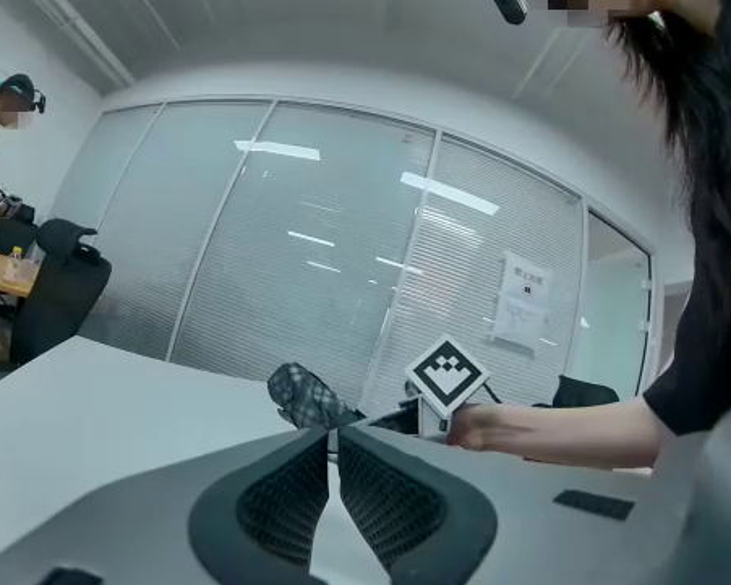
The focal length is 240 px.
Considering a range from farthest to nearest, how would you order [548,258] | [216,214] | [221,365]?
[548,258], [216,214], [221,365]

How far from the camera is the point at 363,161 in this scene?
128.6 cm

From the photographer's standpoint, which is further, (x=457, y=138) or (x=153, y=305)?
(x=457, y=138)

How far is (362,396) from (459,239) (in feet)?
3.029

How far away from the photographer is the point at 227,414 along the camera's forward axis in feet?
1.688

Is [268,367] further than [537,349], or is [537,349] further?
[537,349]

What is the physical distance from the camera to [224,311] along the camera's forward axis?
110.6 cm

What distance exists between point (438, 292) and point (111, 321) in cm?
191.3

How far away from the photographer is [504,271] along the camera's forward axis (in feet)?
4.033

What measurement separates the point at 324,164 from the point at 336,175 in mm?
101

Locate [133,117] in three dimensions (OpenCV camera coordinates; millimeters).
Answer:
(-1812, -1509, 1245)

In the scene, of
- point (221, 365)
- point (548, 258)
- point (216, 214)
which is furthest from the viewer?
point (548, 258)

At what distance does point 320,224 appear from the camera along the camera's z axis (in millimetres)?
1210

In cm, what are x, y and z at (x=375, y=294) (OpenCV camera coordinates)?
(4.7, 0.7, 117.5)

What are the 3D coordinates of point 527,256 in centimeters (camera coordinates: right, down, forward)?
(89.7, -20.5, 126.0)

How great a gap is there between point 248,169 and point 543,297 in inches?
70.37

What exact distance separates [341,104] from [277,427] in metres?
1.702

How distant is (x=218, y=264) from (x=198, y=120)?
1.129 metres

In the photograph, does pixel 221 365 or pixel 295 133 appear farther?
pixel 295 133

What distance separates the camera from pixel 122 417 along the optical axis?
0.955 ft

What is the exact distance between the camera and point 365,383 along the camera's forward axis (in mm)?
1100

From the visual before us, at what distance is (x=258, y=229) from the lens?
118.5cm

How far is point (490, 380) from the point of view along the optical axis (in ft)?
3.740
